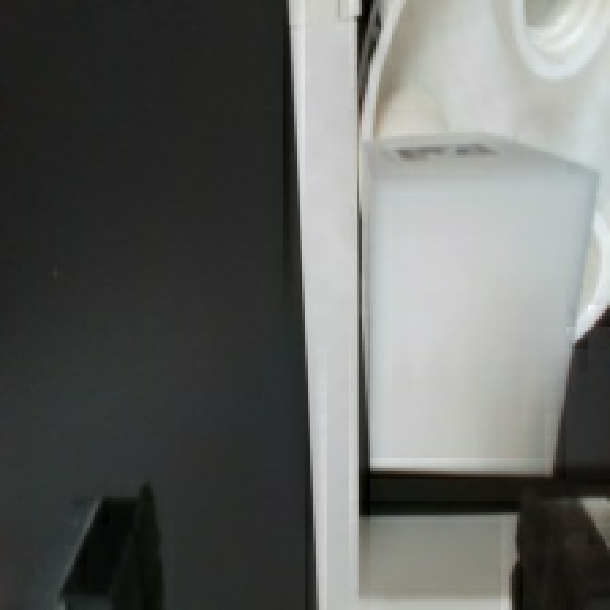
From the camera's point of view, is the seat at pixel (537, 50) more than 0.07 metres away? Yes or no?
Answer:
yes
Checking: how far is the point at (34, 110) from my camera right now? Report lengths in m. Roughly is fine. Digits only.
Answer:
0.17
Out of the white leg block at pixel (477, 300) and the white strip at pixel (330, 273), which is closer in?
Answer:
white leg block
distance camera the point at (276, 548)
Report lengths in m. Roughly is fine. Digits only.
Answer:
0.24
Estimate the extra distance from the camera to the point at (431, 44) compared with the point at (551, 290). Report lengths in m. Roughly is fine. Digits only.
Answer:
0.08
